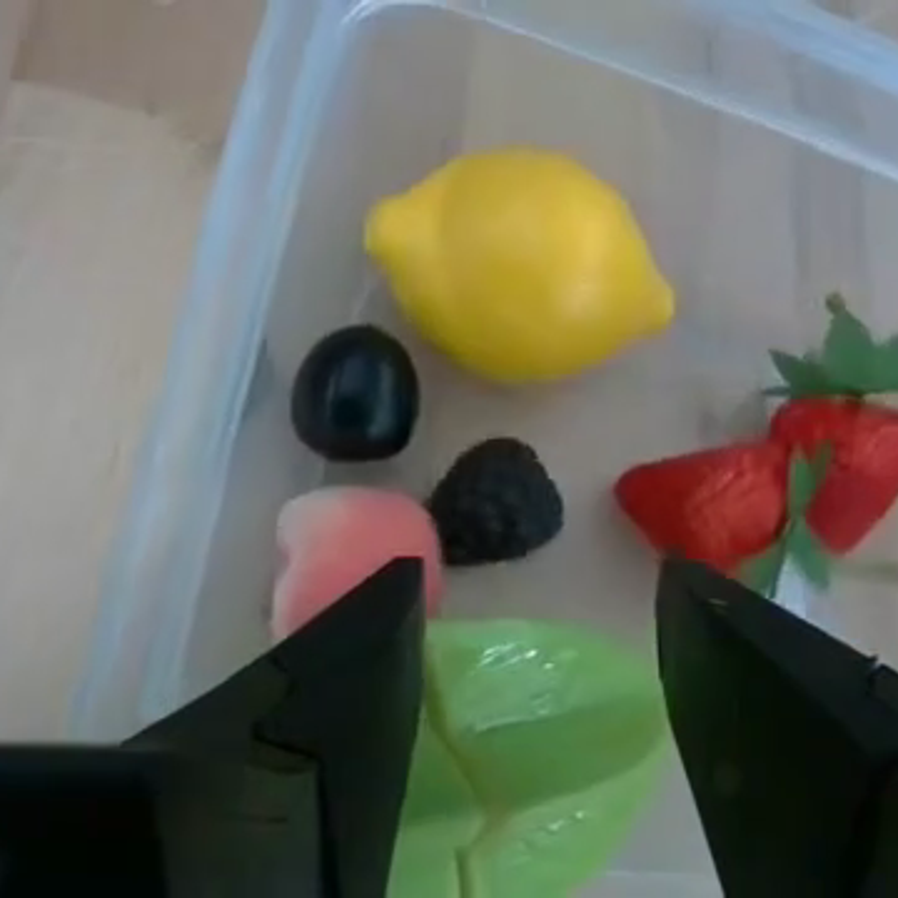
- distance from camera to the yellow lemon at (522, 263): 14.1 cm
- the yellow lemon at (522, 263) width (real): 4.5 cm
